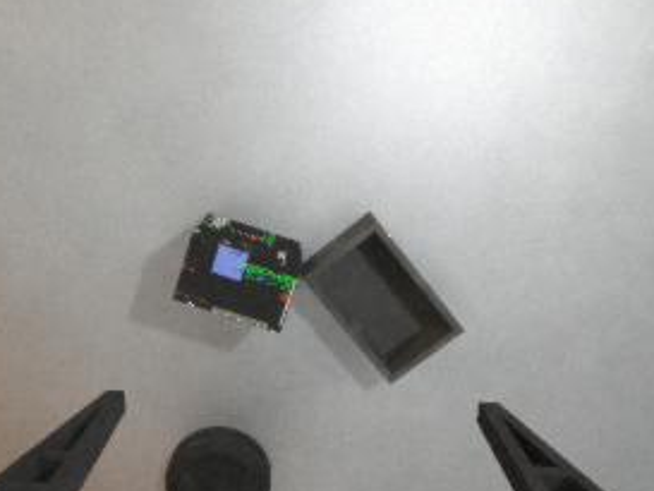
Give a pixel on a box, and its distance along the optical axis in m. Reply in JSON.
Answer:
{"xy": [240, 271], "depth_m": 0.411}

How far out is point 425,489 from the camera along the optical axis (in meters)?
0.551

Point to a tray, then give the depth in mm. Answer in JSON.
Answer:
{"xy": [379, 298], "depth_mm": 507}

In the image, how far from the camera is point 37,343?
1.651 ft

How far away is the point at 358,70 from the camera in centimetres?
47.1

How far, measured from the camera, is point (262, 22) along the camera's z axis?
45.9cm

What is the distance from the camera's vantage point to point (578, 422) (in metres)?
0.544
